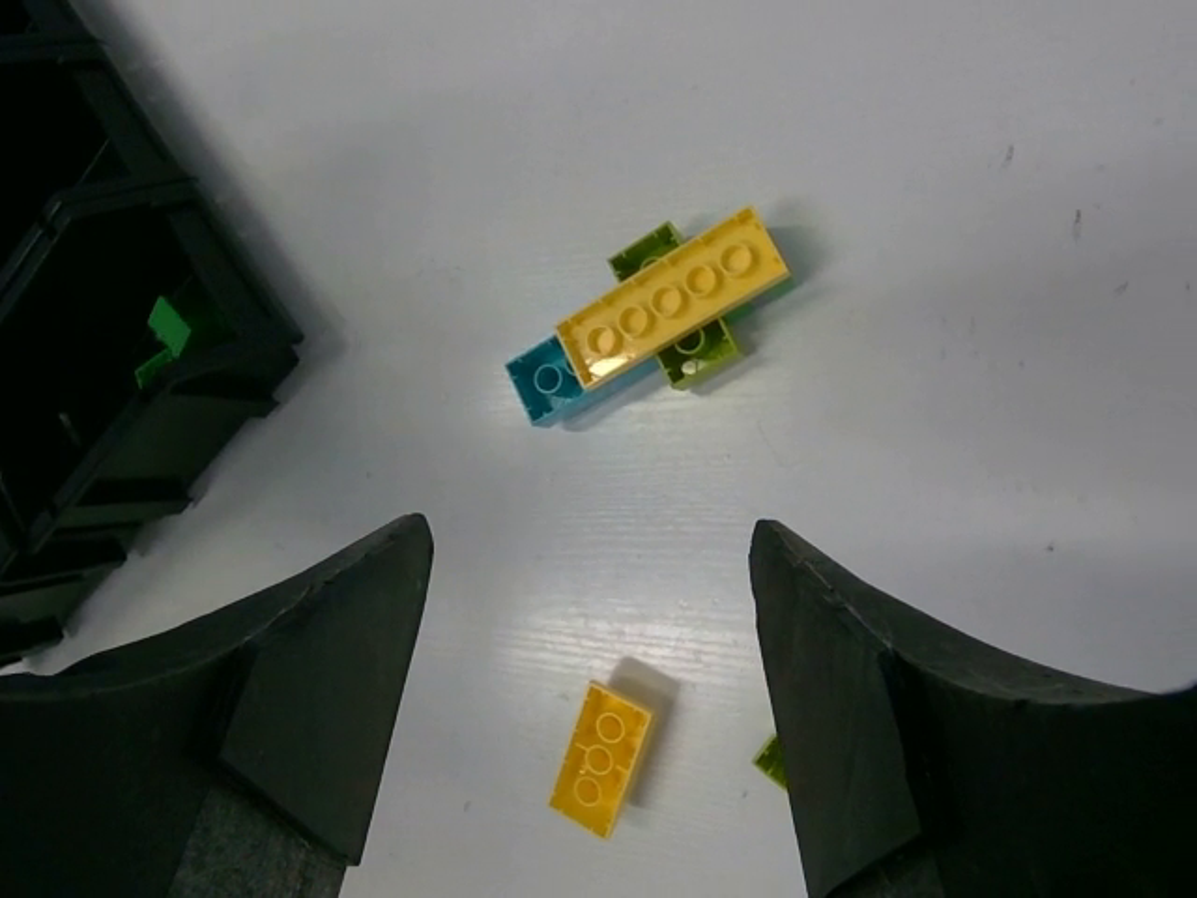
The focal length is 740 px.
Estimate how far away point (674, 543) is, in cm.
33.2
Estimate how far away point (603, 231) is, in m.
0.34
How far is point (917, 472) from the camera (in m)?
0.29
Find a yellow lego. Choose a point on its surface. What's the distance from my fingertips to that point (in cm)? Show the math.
Where the fingertips would meet: at (587, 536), depth ≈ 14.9 cm
Yellow lego: at (608, 738), depth ≈ 32.3 cm
Ahead = object depth - fingertip depth = 32.3 - 14.9 = 17.4 cm
Right of the fingertips ≈ 0.3 cm
Down from the fingertips ≈ 11.1 cm
Total distance = sqrt(ahead^2 + right^2 + down^2) = sqrt(17.4^2 + 0.3^2 + 11.1^2) = 20.6 cm
